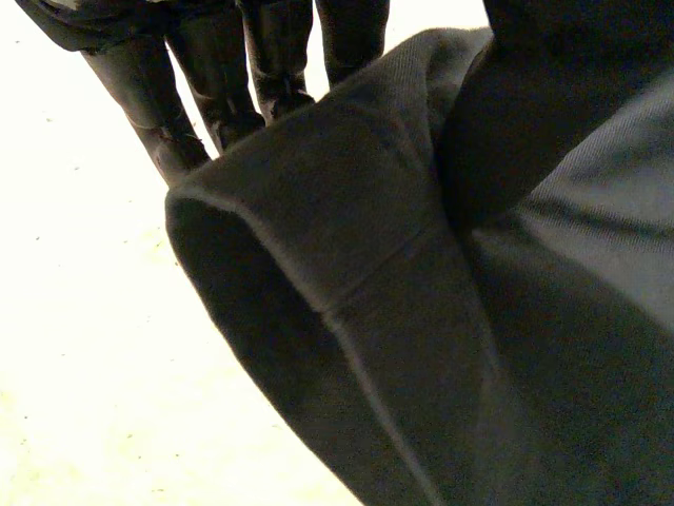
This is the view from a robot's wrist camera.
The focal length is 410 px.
(1) Depth of point (120,248) from the viewer? A rough figure will do.
Solution: Estimated at 17 in.
(2) Depth of point (141,349) from the viewer? A rough figure will do.
Solution: Estimated at 17 in.
(3) Depth of point (172,254) from the viewer? A rough figure will do.
Solution: Estimated at 17 in.
(4) Depth of point (57,336) from the viewer? A rough figure will do.
Solution: Estimated at 16 in.
(5) Depth of point (162,356) from the viewer? A rough figure will do.
Solution: Estimated at 17 in.
(6) Depth of point (117,287) from the viewer? A rough figure will do.
Solution: Estimated at 17 in.
(7) Say how far point (172,254) is from point (162,356). A rough figure will do.
Solution: Around 4 in.
